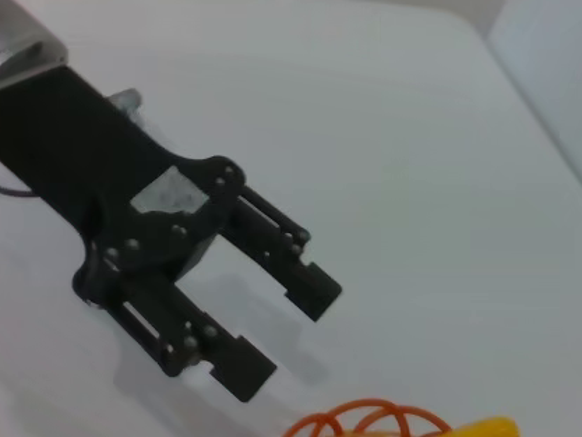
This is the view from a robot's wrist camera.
> Of the spot at pixel (277, 291) and the table at (404, 148), which one is farther from the camera?
The table at (404, 148)
> Where along the depth axis is the spot at pixel (281, 342), counting from the camera? Use mm.
433 millimeters
> I'm wondering how far the spot at pixel (175, 263) is from the table at (404, 148). Use mm.
318 millimeters
> What's the range from the camera to the spot at pixel (226, 233)? Use mm.
343 millimeters
> Compute the depth of the spot at pixel (272, 228) in camera coordinates. Use mm.
340 millimeters
